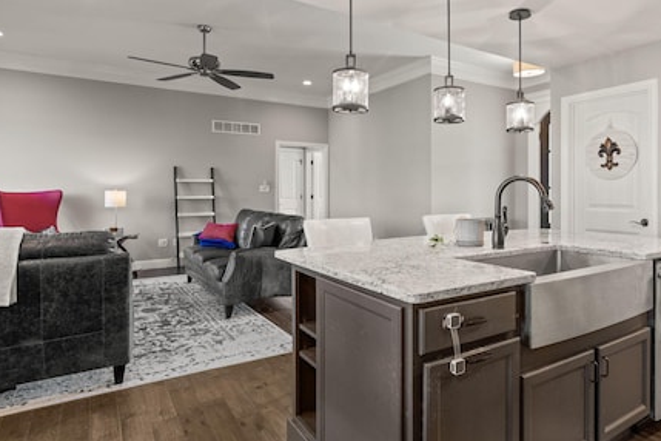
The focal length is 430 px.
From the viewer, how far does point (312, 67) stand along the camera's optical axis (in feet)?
19.5

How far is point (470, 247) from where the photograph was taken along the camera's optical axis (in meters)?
2.33

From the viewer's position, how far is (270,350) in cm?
339

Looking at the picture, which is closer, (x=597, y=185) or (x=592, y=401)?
(x=592, y=401)

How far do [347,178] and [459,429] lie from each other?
20.2 feet

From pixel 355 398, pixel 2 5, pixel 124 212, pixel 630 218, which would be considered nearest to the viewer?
pixel 355 398

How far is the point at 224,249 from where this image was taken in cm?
494

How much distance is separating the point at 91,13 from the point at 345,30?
2.47 metres

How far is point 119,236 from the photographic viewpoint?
19.0 feet

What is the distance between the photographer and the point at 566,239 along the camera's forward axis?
256cm

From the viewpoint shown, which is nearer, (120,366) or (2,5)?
(120,366)

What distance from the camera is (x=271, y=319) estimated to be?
408 cm

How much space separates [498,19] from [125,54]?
4745 mm

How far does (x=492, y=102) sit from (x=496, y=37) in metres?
2.72

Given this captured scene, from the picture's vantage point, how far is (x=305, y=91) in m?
7.43

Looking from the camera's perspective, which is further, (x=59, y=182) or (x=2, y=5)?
(x=59, y=182)

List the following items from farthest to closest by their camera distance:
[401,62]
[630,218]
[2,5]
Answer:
[401,62] → [2,5] → [630,218]

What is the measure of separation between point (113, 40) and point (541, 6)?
184 inches

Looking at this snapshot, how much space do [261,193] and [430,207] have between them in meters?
3.24

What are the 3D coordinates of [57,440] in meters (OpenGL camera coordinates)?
(-1.29, -1.04, -2.36)

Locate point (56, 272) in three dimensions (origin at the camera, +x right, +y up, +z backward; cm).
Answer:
(-148, -26, -259)

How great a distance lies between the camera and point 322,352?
6.02 feet

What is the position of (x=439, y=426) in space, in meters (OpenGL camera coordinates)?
(0.35, -0.63, -1.38)
